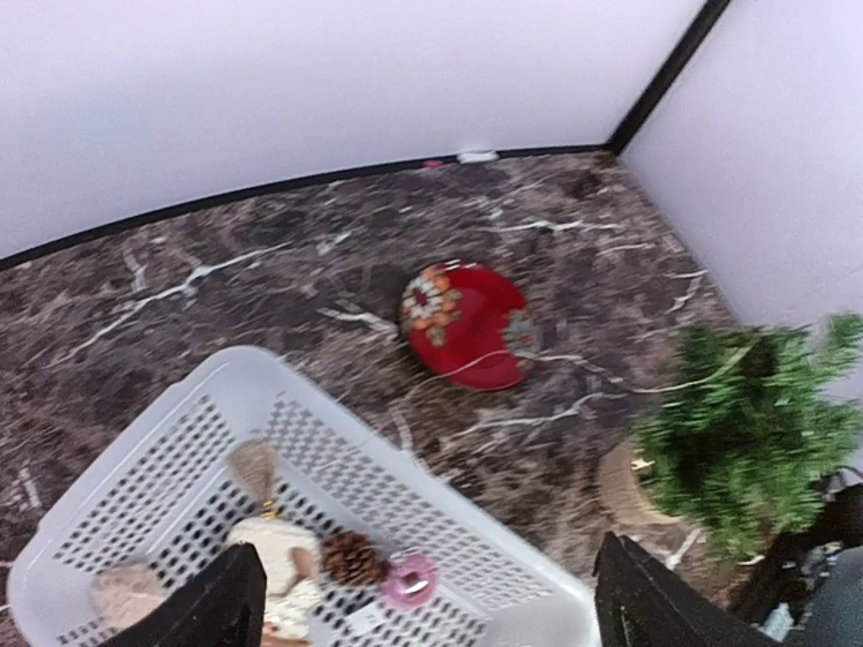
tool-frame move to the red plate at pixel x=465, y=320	right: 4.4 centimetres, down: 10.9 centimetres, forward: 39.2 centimetres
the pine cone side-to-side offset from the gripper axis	left: 5.3 centimetres
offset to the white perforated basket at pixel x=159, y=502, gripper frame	left: 19.9 centimetres, down: 15.3 centimetres, forward: 15.0 centimetres
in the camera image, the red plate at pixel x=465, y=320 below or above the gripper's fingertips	above
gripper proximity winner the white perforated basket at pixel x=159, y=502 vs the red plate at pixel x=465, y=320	the white perforated basket
